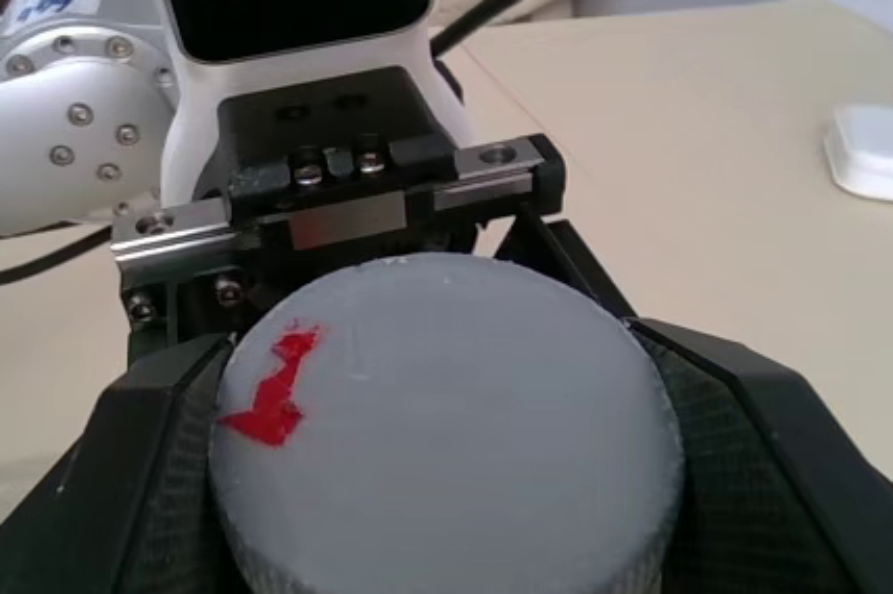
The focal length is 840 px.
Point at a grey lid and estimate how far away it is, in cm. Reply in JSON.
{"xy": [457, 522], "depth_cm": 7.4}
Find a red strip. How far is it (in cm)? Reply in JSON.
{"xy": [274, 417], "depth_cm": 8.2}
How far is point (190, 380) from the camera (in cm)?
8.0
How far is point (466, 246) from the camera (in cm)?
14.4
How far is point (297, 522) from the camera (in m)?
0.074
